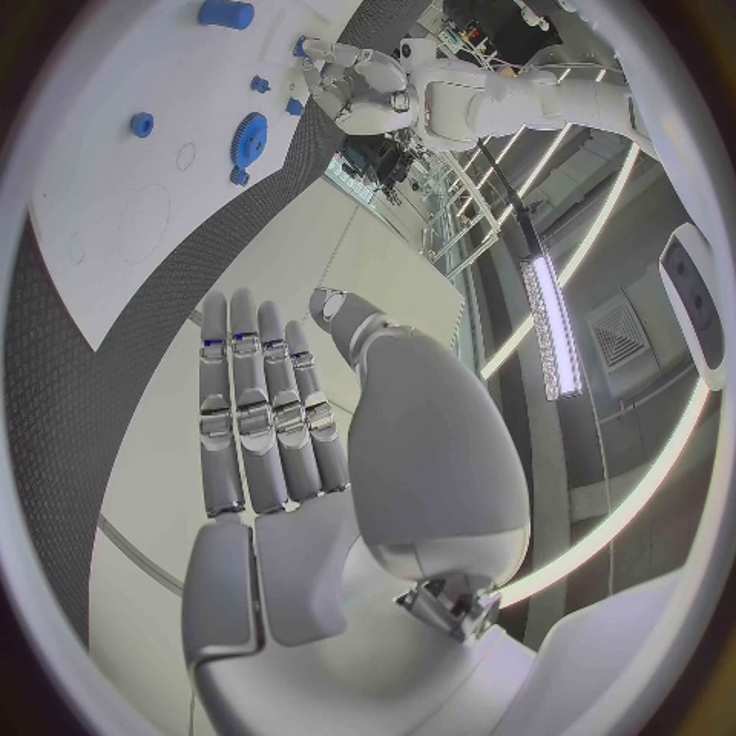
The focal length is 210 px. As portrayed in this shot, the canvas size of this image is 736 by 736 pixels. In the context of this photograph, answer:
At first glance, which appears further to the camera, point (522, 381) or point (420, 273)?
point (522, 381)

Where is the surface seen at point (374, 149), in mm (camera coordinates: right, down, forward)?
(121, -1511, 1403)

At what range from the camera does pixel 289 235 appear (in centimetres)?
114.5

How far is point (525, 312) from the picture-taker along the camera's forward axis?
203.3cm

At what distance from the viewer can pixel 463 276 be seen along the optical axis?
2915 mm

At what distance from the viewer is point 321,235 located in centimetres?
121.1

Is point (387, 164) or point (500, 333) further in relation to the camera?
point (500, 333)

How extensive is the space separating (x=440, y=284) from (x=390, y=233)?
495mm

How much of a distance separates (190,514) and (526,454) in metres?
2.848

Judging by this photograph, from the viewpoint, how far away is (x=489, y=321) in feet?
8.539

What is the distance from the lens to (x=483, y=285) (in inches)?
110.30

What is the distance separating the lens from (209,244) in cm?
25.0

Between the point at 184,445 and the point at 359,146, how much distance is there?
2112 mm

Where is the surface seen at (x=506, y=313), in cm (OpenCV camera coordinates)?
(193.6, -58.8, 232.2)

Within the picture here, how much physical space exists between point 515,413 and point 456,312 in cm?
135.7

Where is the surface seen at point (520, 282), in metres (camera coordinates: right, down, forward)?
(2.070, -0.893, 2.135)

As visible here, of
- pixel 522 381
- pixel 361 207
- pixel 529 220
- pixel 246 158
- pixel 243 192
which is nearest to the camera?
pixel 246 158

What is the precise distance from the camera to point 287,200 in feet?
1.588

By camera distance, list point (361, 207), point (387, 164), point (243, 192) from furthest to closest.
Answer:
point (387, 164) → point (361, 207) → point (243, 192)

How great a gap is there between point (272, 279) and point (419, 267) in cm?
101.1

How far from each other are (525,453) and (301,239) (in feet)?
8.548

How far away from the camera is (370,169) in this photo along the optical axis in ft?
5.001

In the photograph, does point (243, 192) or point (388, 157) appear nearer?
point (243, 192)
